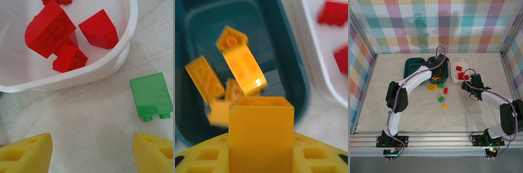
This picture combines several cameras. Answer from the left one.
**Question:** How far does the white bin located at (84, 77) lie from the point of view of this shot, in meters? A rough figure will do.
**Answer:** 0.12 m from the camera.

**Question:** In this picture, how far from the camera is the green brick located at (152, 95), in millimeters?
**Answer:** Its depth is about 134 mm.

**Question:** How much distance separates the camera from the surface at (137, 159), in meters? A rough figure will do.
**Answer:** It's 0.08 m away.

